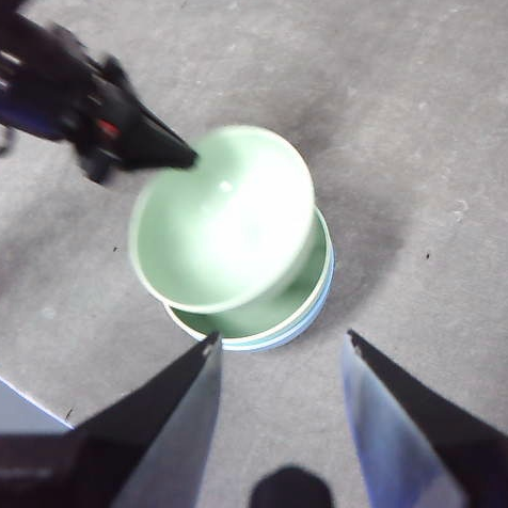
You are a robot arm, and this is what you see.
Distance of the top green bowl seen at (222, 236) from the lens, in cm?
I'd estimate 36.1 cm.
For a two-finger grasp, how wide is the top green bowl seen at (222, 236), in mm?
roughly 130 mm
